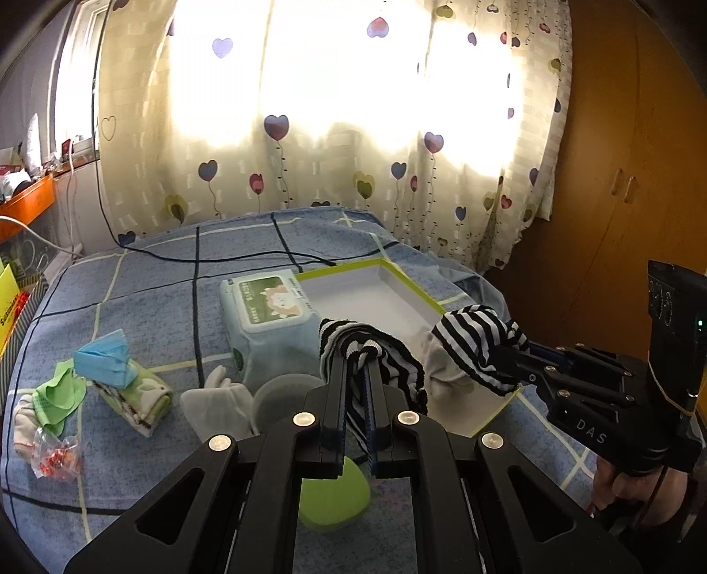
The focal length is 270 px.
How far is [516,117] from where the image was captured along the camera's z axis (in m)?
0.614

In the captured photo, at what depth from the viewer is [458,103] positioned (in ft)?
1.924

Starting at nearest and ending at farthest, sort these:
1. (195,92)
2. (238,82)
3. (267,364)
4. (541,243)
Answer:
1. (267,364)
2. (195,92)
3. (238,82)
4. (541,243)

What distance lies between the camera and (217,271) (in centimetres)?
39.8

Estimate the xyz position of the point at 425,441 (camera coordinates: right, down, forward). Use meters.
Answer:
(0.021, 0.041, 0.068)

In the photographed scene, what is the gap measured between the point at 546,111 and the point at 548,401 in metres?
0.942

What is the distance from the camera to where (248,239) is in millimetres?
487

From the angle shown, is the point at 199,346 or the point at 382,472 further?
the point at 199,346

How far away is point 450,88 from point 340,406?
820mm

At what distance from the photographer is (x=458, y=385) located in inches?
10.20

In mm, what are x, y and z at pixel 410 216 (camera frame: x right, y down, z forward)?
(181, -244, 790)

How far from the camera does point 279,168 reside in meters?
0.583

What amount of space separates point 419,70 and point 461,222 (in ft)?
1.622

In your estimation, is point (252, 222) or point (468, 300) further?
point (252, 222)

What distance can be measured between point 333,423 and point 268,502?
35 millimetres

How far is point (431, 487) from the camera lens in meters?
0.051

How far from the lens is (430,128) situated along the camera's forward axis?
642 mm

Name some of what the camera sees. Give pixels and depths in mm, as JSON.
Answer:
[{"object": "bed", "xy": [146, 300], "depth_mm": 312}, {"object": "wipes pack", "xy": [270, 309], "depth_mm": 248}, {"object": "black-and-white striped garment", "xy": [376, 353], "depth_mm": 120}, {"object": "curtain", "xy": [309, 133], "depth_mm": 519}]
